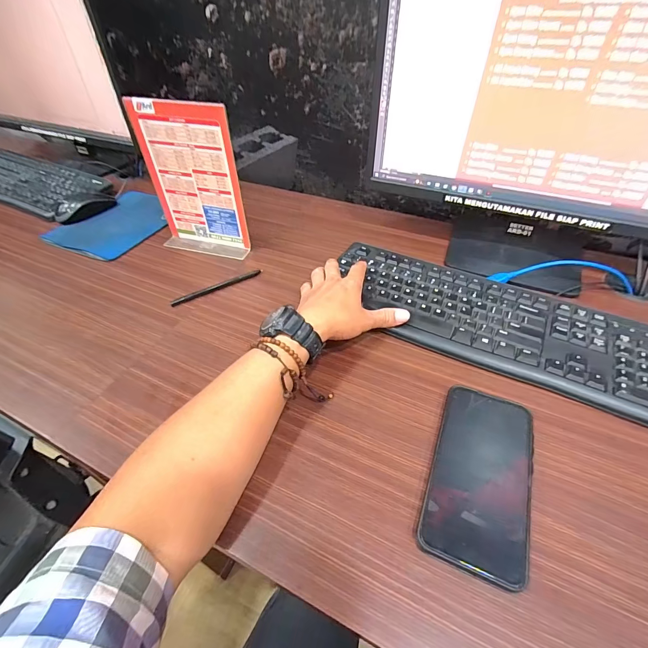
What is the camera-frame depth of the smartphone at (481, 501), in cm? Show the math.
Edges: (506, 400), (468, 572)
Real span across the line of sight ≈ 15.6 cm
Span in pixels = sqrt((506 - 468)^2 + (572 - 400)^2) = 176 px
Focal length ≈ 340 px
Distance from the camera = focal length * real span / span in pixels = 340 * 15.6 / 176 = 30.1 cm
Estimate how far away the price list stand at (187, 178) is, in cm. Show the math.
Edges: (170, 99), (199, 252)
Real span across the line of sight ≈ 23.4 cm
Span in pixels = sqrt((199 - 170)^2 + (252 - 99)^2) = 156 px
Distance from the camera = focal length * real span / span in pixels = 340 * 23.4 / 156 = 51.0 cm
